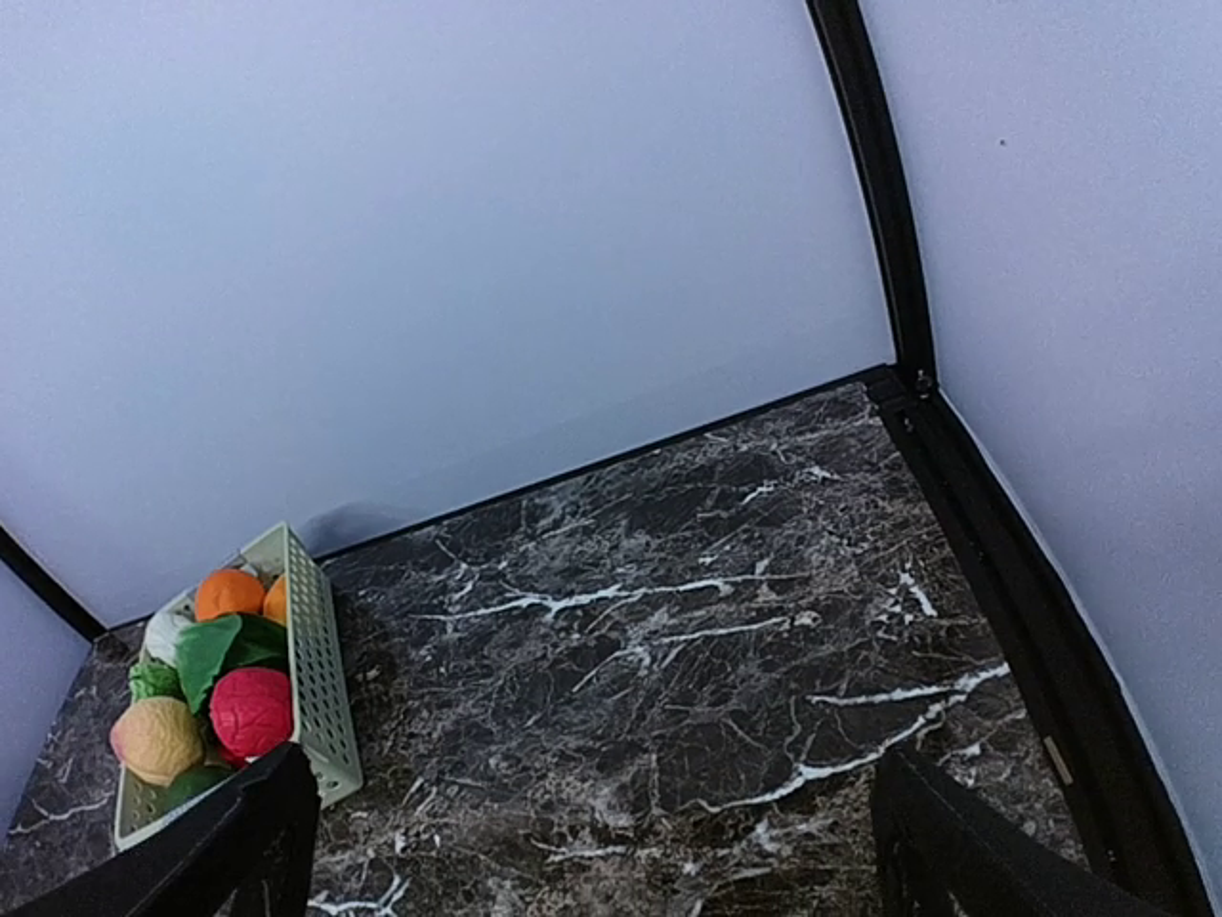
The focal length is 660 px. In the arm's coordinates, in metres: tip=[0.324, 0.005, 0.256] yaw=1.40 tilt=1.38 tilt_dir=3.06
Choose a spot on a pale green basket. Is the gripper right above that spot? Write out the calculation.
Pale green basket: pixel (325, 734)
Going straight down, the gripper lands: below the image
Offset right in the image ~ -0.294 m
Offset up in the image ~ 0.162 m
Image right, in the arm's axes = (cos(yaw), sin(yaw)) = (cos(1.40), sin(1.40)) = (0.170, 0.985)
Image up, in the arm's axes = (-sin(yaw), cos(yaw)) = (-0.985, 0.170)
Move = offset right * image right + offset up * image up = -0.294 * (0.170, 0.985) + 0.162 * (-0.985, 0.170) = (-0.210, -0.262) m
New position = tip + move = (0.324, 0.005) + (-0.210, -0.262) = (0.114, -0.257) m
Distance to move = sqrt((-0.210)**2 + (-0.262)**2) = 0.336 m
Lined up (within 0.02 m)? 0.336 >= 0.02, so no
